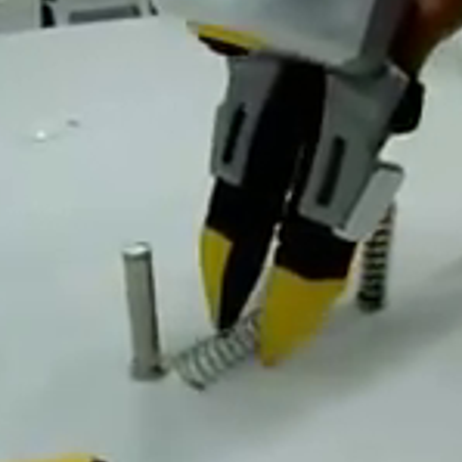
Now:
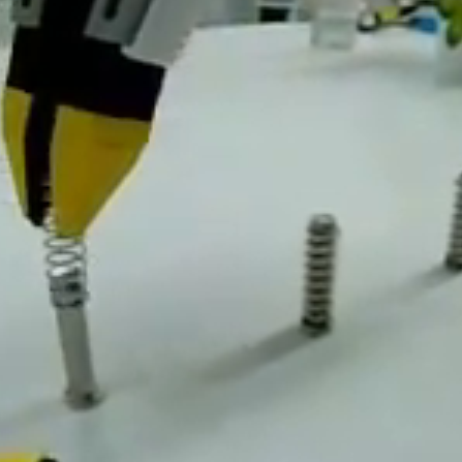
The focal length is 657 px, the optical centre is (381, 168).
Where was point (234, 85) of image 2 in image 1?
hidden
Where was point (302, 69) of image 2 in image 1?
hidden
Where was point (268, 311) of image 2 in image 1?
hidden
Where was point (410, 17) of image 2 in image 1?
out of view
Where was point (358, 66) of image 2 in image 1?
hidden
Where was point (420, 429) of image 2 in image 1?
out of view
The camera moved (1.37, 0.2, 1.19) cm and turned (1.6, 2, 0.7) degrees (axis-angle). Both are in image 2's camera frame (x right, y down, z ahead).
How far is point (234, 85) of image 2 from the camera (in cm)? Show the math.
In image 1: hidden, so can't triangulate
Estimated depth ≈ 83.0 cm
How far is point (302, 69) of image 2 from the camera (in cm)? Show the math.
In image 1: hidden, so can't triangulate
Estimated depth ≈ 96.2 cm
